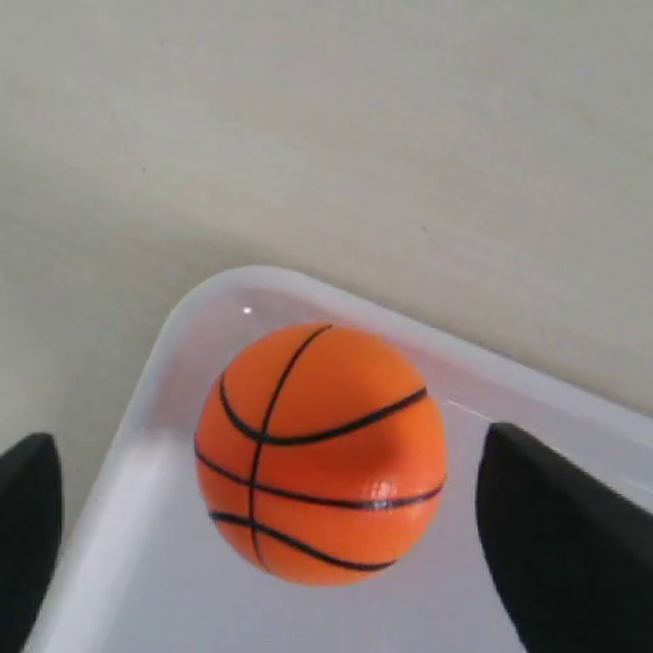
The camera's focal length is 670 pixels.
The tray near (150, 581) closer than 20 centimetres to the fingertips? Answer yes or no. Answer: yes
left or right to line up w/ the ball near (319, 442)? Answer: right
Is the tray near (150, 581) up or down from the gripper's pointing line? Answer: down
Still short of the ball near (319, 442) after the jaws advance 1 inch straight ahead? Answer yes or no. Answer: no
